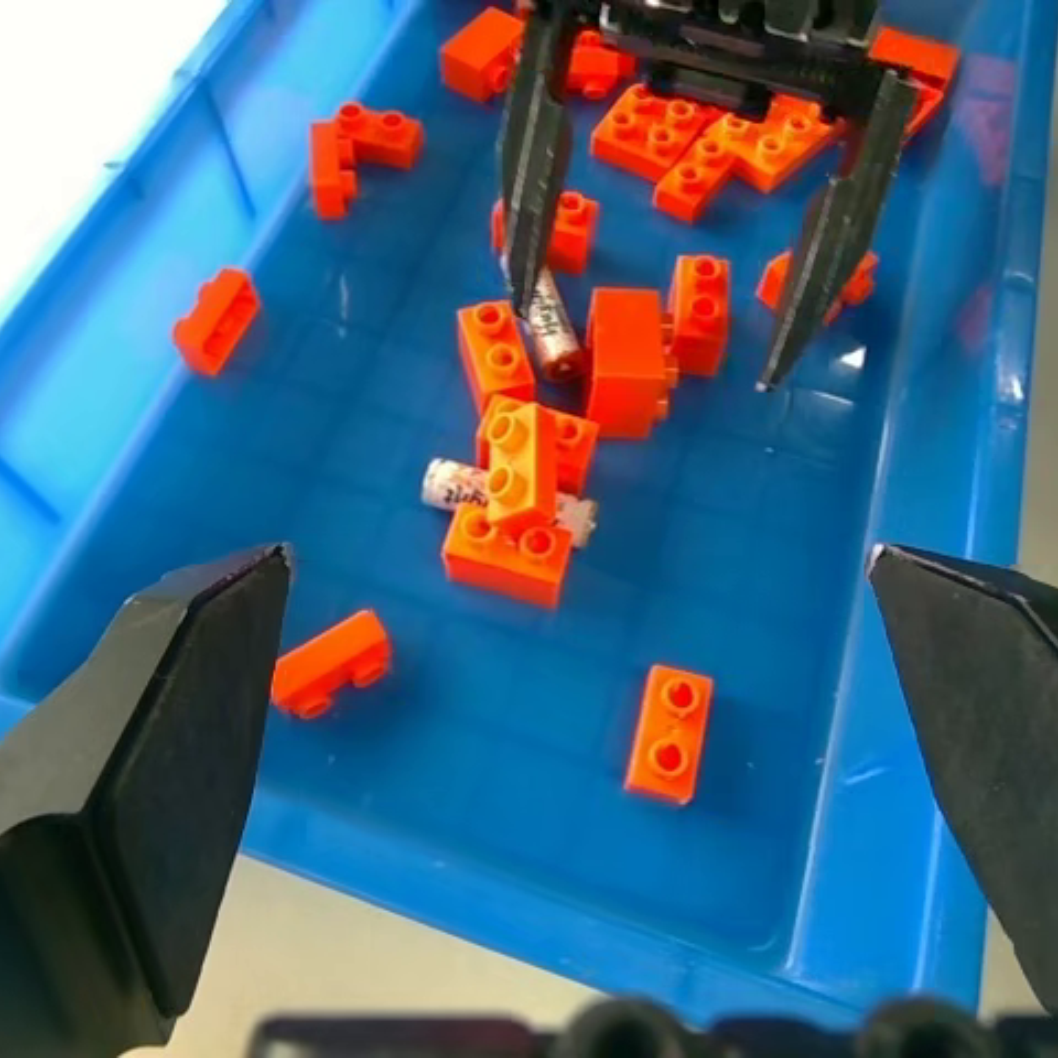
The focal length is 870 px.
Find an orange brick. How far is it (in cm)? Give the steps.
Pixel: (671, 737)
Opposite edges: (657, 797), (684, 670)
Size in the image = sqrt((684 - 657)^2 + (797 - 670)^2) = 130 px
Real size: about 3.0 cm
Distance from the camera = focal length * real size / size in the image = 870 * 3.0 / 130 = 20.1 cm
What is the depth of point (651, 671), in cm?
20.7
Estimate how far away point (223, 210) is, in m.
0.253
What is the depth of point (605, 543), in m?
0.233
